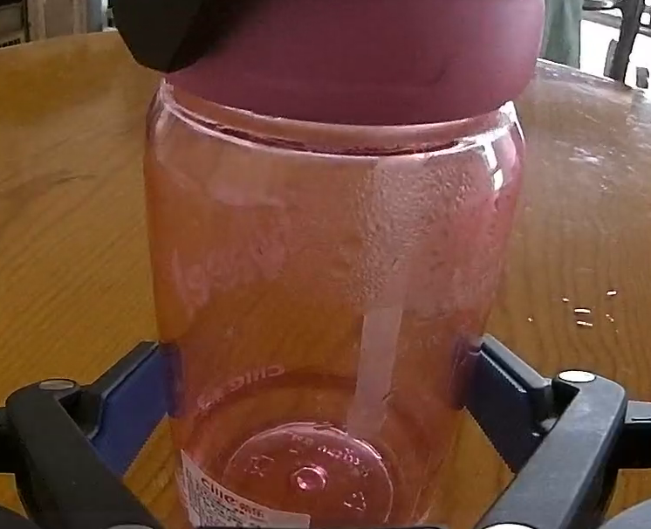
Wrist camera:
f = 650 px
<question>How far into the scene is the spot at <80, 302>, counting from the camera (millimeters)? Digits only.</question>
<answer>255</answer>
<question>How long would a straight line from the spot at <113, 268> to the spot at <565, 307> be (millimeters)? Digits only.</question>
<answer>198</answer>
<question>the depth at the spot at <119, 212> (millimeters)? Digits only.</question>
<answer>315</answer>
